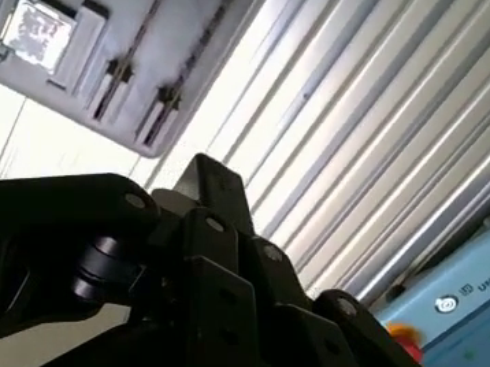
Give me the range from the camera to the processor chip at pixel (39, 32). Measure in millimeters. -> About 326 mm
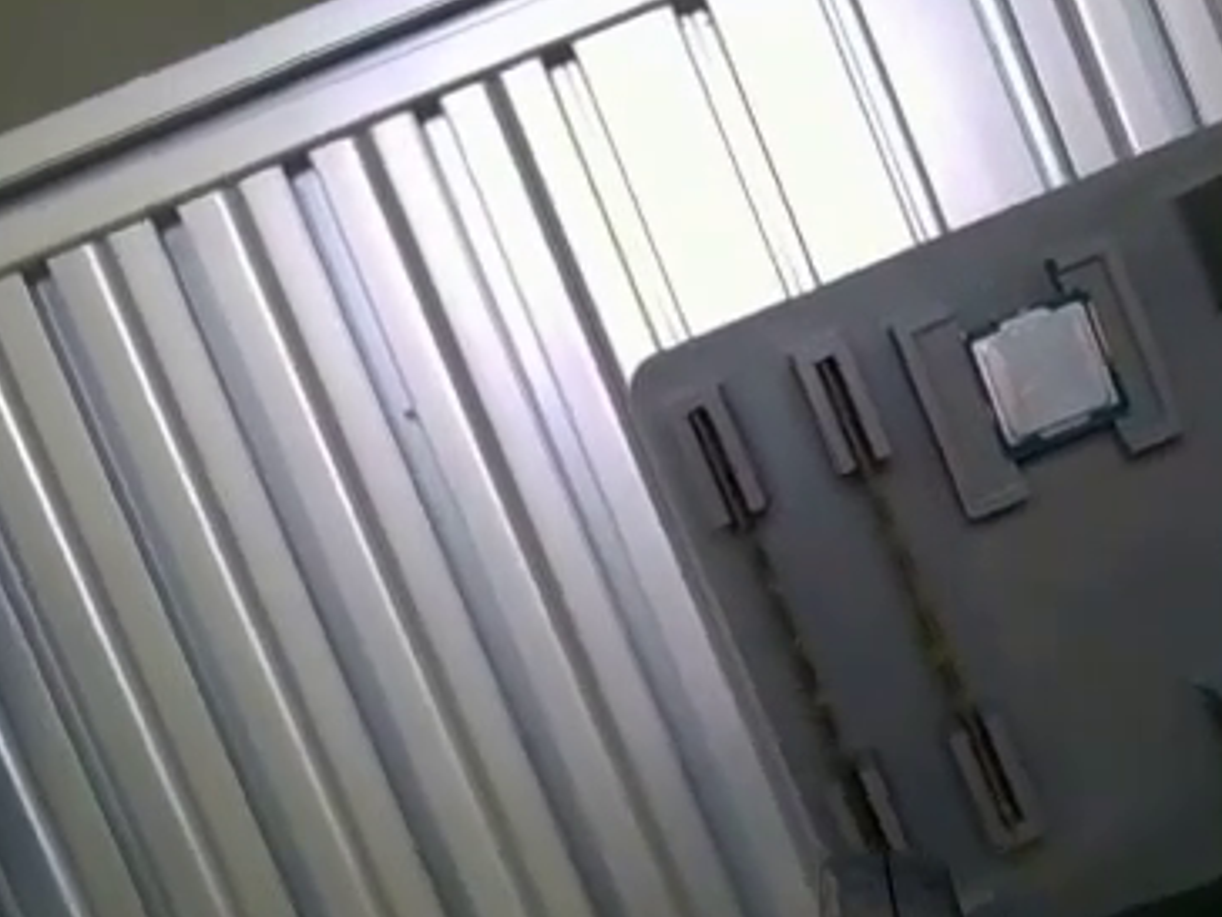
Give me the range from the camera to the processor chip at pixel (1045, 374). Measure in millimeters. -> About 357 mm
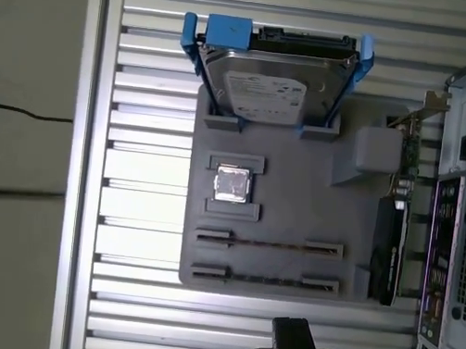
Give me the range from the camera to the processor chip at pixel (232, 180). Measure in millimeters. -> About 359 mm
